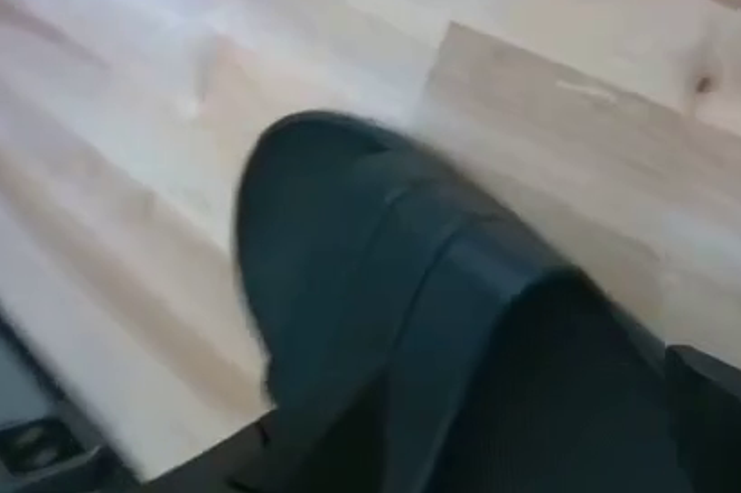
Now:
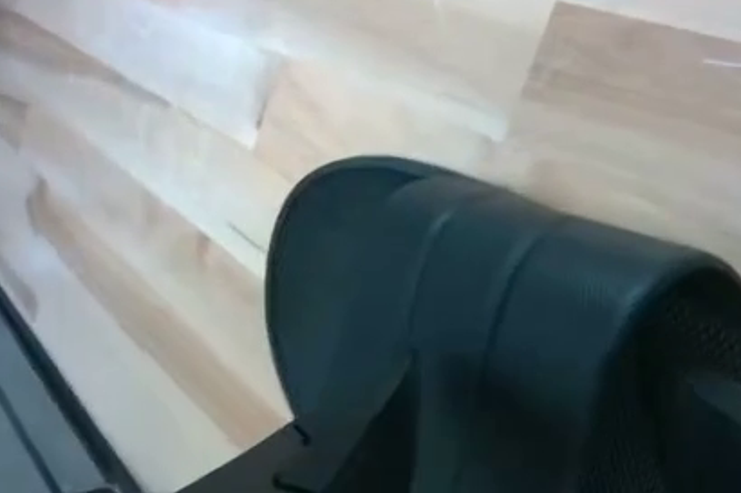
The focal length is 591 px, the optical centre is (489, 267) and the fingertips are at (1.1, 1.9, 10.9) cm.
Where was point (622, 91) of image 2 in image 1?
[495, 98]
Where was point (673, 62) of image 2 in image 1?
[533, 79]
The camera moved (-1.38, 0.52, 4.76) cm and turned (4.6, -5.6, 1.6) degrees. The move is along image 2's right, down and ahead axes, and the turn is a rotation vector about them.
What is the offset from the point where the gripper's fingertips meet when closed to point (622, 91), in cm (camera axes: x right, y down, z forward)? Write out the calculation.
In image 1: (495, 98)
Lens distortion: small
With the camera's turn undone = (495, 98) rotated by (-4.6, 5.6, -1.6) degrees = (548, 147)
Disparity in x = 548 - 622 = -74 px
Pixels from centre = 548 - 489 = 59 px
Depth = (focal length * move right - pixels from centre * move ahead) / disparity = (591 * (-1.38) - 59 * 4.76) / (-74) = (-815.58 - 280.84) / (-74) = -1096.42 / (-74) = 14.8 cm
Right of the camera = (x - centre x) * depth / focal length = (622 - 489) * 14.8 / 591 = 3.3 cm
Down from the camera = (y - centre y) * depth / focal length = (91 - 267) * 14.8 / 591 = -4.4 cm
From the fingertips = (right, down, depth) - fingertips = (3.3, -4.4, 14.8) - (1.1, 1.9, 10.9) = (2.2, -6.3, 3.9) cm
Between the fingers? no
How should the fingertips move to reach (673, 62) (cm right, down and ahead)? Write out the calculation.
In image 1: (533, 79)
Lens distortion: small
With the camera's turn undone = (533, 79) rotated by (-4.6, 5.6, -1.6) degrees = (586, 126)
Disparity in x = 586 - 673 = -87 px
Pixels from centre = 586 - 489 = 97 px
Depth = (focal length * move right - pixels from centre * move ahead) / disparity = (591 * (-1.38) - 97 * 4.76) / (-87) = (-815.58 - 461.72) / (-87) = -1277.3 / (-87) = 14.7 cm
Right of the camera = (x - centre x) * depth / focal length = (673 - 489) * 14.7 / 591 = 4.6 cm
Down from the camera = (y - centre y) * depth / focal length = (62 - 267) * 14.7 / 591 = -5.1 cm
From the fingertips = (right, down, depth) - fingertips = (4.6, -5.1, 14.7) - (1.1, 1.9, 10.9) = (3.5, -7.0, 3.8) cm
Between the fingers? no
